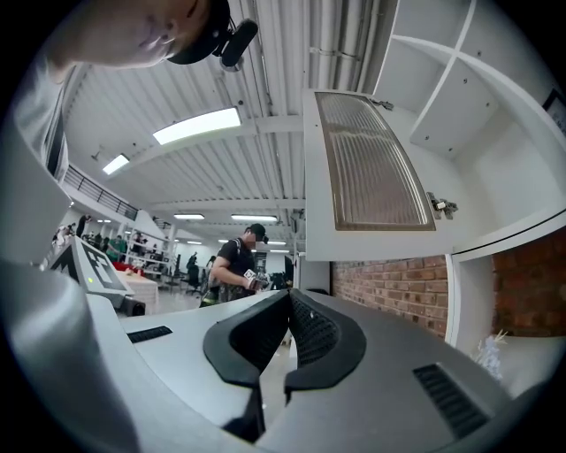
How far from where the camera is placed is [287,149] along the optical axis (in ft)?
6.00

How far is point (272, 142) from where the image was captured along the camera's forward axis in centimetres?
171.7

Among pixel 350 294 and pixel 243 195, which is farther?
pixel 243 195

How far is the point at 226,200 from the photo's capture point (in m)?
3.31

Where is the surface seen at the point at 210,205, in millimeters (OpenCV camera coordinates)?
(-2080, -502, 3346)

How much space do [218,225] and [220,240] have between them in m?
0.53

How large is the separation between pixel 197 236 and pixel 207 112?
4.31m

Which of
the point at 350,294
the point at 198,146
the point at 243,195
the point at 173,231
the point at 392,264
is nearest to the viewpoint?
the point at 392,264

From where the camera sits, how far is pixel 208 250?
4.20 m

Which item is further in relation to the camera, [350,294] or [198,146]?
[198,146]

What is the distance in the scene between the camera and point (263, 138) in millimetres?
1646

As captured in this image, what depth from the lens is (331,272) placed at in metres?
2.19

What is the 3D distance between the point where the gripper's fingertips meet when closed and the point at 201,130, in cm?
170.5

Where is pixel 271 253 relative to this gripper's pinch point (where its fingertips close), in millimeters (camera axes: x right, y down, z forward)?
(-516, 939, 4270)

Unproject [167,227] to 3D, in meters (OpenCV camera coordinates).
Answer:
(-4.535, 0.148, 4.064)

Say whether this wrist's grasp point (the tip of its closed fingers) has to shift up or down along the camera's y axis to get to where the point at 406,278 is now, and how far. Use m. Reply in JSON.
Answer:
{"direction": "down", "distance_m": 0.247}

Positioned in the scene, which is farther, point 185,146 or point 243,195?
point 243,195

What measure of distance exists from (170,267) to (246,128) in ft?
17.49

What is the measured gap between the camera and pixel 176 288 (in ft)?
12.58

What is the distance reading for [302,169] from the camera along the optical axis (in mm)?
2174

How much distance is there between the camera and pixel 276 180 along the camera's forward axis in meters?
2.49

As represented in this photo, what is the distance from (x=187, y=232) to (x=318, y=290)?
4.54 m

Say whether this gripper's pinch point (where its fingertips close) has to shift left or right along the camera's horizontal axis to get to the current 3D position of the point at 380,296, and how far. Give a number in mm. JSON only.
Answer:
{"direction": "right", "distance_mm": 679}

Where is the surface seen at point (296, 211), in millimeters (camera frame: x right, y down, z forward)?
(274, -328, 3583)

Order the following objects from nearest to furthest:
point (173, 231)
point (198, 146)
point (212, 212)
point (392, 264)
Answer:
point (392, 264)
point (198, 146)
point (212, 212)
point (173, 231)

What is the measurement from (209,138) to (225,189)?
158.0 centimetres

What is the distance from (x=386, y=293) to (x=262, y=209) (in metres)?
3.15
